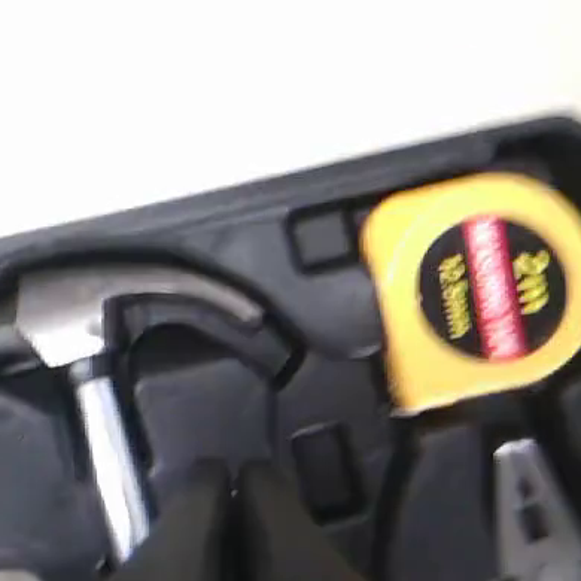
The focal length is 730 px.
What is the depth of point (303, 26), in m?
0.226
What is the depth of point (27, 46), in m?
0.220
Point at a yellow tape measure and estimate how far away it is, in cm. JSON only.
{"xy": [483, 285], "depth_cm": 18.9}
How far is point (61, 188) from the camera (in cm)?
21.9
